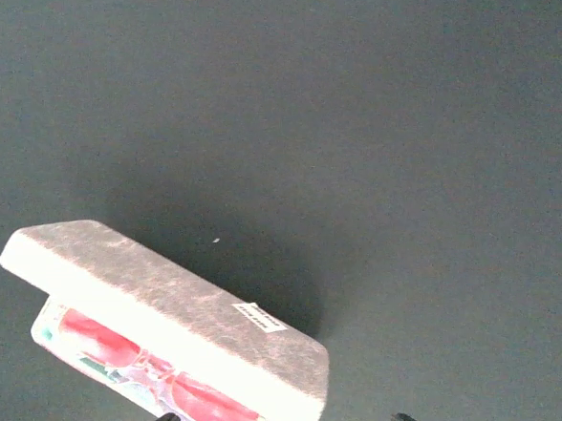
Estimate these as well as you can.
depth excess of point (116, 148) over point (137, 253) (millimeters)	58
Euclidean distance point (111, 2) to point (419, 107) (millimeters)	226
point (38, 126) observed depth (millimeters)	281
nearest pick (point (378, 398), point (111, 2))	point (378, 398)
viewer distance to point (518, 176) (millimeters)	257
